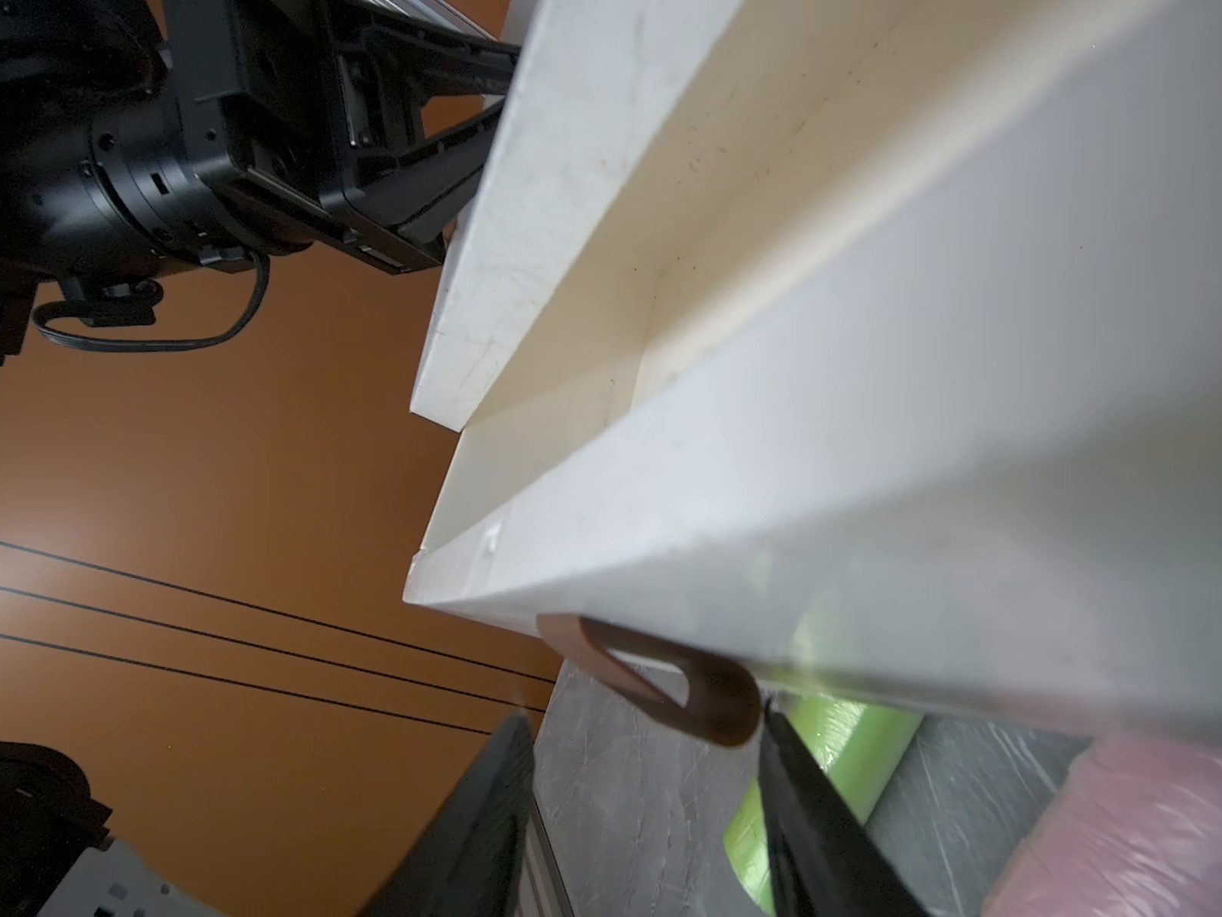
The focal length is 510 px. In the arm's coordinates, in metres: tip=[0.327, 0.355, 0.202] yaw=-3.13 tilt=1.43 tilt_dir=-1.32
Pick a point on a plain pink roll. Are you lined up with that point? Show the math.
Plain pink roll: at (1178, 829)
Where the gripper would land if it went straight down: (1075, 855)
Gap right in the picture ~ 0.026 m
Gap up in the picture ~ 0.001 m
Picture right, in the arm's axes = (cos(yaw), sin(yaw)) = (cos(-3.13), sin(-3.13)) = (-1.000, -0.012)
Picture up, in the arm's axes = (-sin(yaw), cos(yaw)) = (0.012, -1.000)
Move = gap right * picture right + gap up * picture up = 0.026 * (-1.000, -0.012) + 0.001 * (0.012, -1.000) = (-0.026, -0.001) m
Goal = tip + move = (0.327, 0.355) + (-0.026, -0.001) = (0.301, 0.354) m
Distance to move = sqrt((-0.026)**2 + (-0.001)**2) = 0.026 m
Lined up (within 0.02 m)? 0.026 >= 0.02, so no
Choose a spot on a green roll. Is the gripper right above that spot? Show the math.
Green roll: at (857, 737)
Where the gripper would land if it went straight down: (1075, 855)
Gap right in the picture ~ -0.064 m
Gap up in the picture ~ 0.050 m
Picture right, in the arm's axes = (cos(yaw), sin(yaw)) = (cos(-3.13), sin(-3.13)) = (-1.000, -0.012)
Picture up, in the arm's axes = (-sin(yaw), cos(yaw)) = (0.012, -1.000)
Move = gap right * picture right + gap up * picture up = -0.064 * (-1.000, -0.012) + 0.050 * (0.012, -1.000) = (0.065, -0.049) m
Goal = tip + move = (0.327, 0.355) + (0.065, -0.049) = (0.392, 0.306) m
Distance to move = sqrt(0.065**2 + (-0.049)**2) = 0.081 m
Lined up (within 0.02 m)? 0.081 >= 0.02, so no
